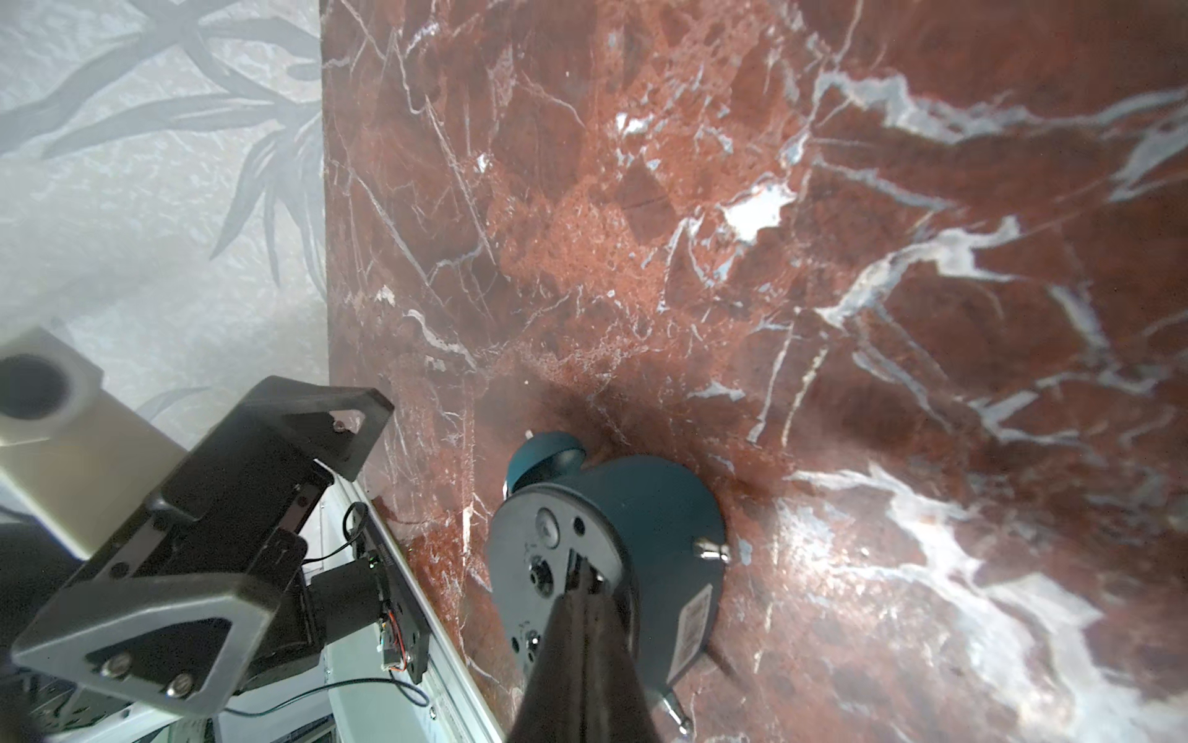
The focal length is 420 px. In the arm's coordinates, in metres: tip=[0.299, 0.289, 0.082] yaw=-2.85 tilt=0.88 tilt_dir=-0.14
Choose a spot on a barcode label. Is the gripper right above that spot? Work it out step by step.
Barcode label: at (695, 615)
Spot straight below the gripper: (742, 510)
Offset right in the image ≈ -0.003 m
Offset up in the image ≈ -0.028 m
Image right, in the arm's axes = (cos(yaw), sin(yaw)) = (cos(-2.85), sin(-2.85)) = (-0.958, -0.287)
Image up, in the arm's axes = (-sin(yaw), cos(yaw)) = (0.287, -0.958)
Move = offset right * image right + offset up * image up = -0.003 * (-0.958, -0.287) + (-0.028) * (0.287, -0.958) = (-0.005, 0.028) m
Target = tip + move = (0.299, 0.289) + (-0.005, 0.028) = (0.294, 0.317) m
Length of the move = sqrt((-0.005)^2 + 0.028^2) = 0.028 m
Lined up (within 0.02 m)? 0.028 >= 0.02, so no
